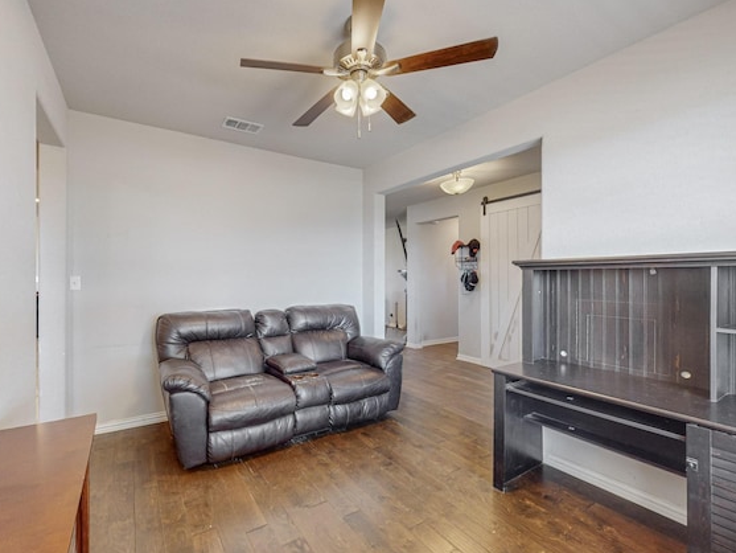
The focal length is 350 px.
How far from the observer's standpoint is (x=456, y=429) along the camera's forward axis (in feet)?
10.0

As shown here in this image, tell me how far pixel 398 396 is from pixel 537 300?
1529 mm

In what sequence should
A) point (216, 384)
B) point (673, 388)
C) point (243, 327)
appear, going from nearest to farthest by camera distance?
point (673, 388) → point (216, 384) → point (243, 327)

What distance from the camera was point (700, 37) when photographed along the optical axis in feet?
6.27

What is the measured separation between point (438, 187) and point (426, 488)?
13.1 ft

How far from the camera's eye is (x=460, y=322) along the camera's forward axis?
18.8 feet

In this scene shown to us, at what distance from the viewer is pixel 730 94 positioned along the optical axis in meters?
1.83

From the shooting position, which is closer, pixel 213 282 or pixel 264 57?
pixel 264 57

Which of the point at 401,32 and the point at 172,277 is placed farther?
the point at 172,277

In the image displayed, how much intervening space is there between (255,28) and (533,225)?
12.7 feet

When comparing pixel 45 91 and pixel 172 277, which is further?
pixel 172 277

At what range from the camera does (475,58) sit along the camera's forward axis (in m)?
1.77

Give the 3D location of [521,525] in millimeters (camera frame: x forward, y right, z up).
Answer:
(1886, 815, -1331)

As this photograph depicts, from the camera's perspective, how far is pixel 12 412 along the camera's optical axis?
1453 mm

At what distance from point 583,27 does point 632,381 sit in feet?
6.58

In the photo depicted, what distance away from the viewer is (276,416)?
2.58m

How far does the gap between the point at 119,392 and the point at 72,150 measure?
6.95 feet

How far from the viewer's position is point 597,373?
2.18 m

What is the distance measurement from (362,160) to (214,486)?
354cm

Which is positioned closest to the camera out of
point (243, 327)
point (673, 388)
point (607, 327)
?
point (673, 388)

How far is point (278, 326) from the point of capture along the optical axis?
351 centimetres

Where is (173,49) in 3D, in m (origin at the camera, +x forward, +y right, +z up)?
(2.12, -1.19, 1.38)

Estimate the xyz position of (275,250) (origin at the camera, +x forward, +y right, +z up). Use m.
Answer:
(3.94, -1.05, 0.29)
